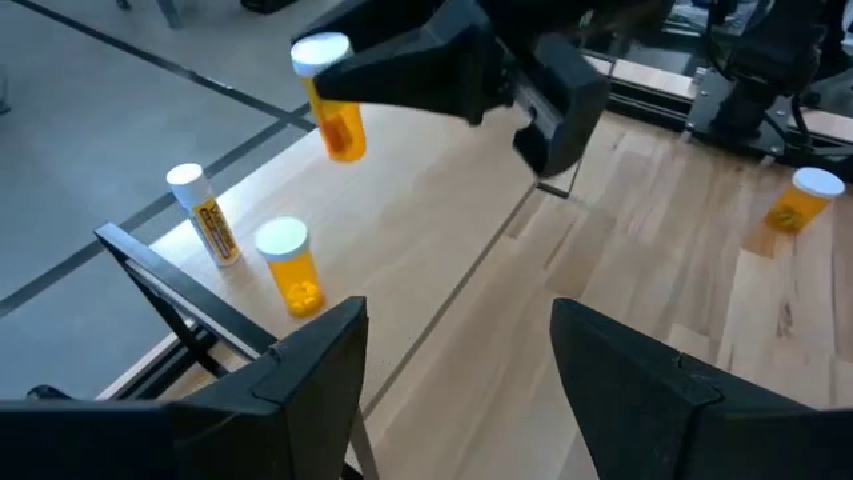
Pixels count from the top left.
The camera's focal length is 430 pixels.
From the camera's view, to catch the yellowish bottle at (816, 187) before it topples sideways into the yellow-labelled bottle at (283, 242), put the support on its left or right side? left
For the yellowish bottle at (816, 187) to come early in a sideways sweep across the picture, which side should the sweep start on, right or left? right
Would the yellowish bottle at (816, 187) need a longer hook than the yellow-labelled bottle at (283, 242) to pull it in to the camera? yes
